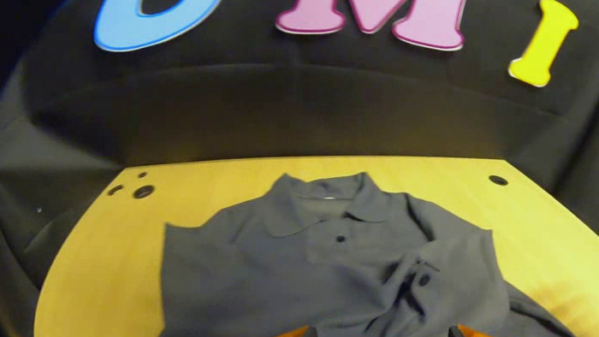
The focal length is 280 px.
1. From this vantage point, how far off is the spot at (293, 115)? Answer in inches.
Looks like 22.6 inches.
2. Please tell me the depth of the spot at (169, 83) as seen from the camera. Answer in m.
Somewhere near 0.493 metres.
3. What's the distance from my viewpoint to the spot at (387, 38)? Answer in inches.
17.5 inches.
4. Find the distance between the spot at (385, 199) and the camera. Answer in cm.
47.0 centimetres.
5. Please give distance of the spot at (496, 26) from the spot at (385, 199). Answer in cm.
Somewhere around 48.3 centimetres.
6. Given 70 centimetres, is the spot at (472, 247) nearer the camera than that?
yep
